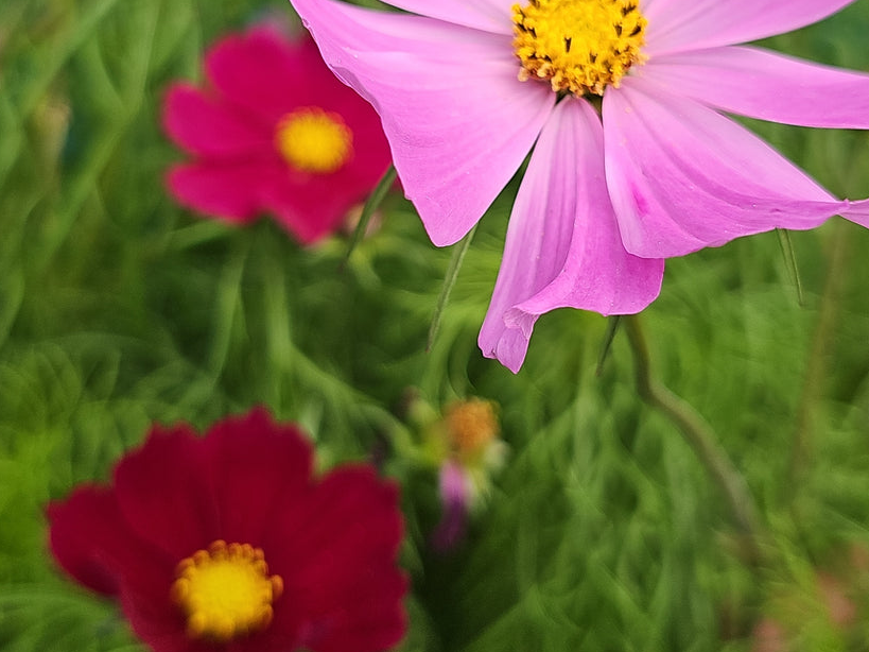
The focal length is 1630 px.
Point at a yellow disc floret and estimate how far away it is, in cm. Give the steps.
Location: (579, 33)
Edges: (513, 36), (644, 32)
Apparent size = sqrt((644 - 513)**2 + (36 - 32)**2) = 131 px
Actual size ~ 1.4 cm
Distance from the camera = focal length * actual size / apparent size = 1630 * 1.4 / 131 = 17.4 cm
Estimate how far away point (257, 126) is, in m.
0.250
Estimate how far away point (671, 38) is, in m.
0.181
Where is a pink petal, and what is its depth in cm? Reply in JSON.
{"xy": [836, 85], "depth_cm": 16.6}
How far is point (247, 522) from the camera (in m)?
0.201
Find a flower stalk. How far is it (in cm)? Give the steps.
Location: (696, 440)
Edges: (625, 318), (762, 555)
Apparent size = sqrt((762 - 625)**2 + (555 - 318)**2) = 274 px
Actual size ~ 3.2 cm
Distance from the camera = focal length * actual size / apparent size = 1630 * 3.2 / 274 = 19.0 cm
